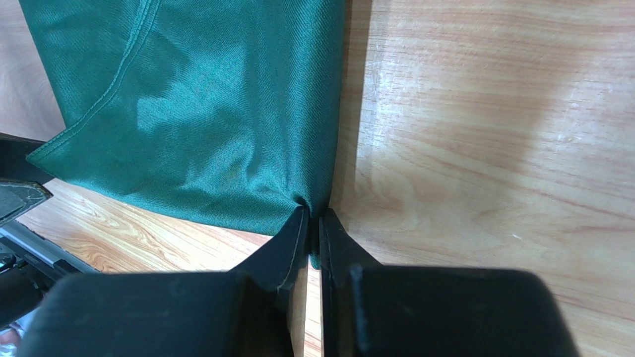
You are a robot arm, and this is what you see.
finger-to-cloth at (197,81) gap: 8.7 cm.
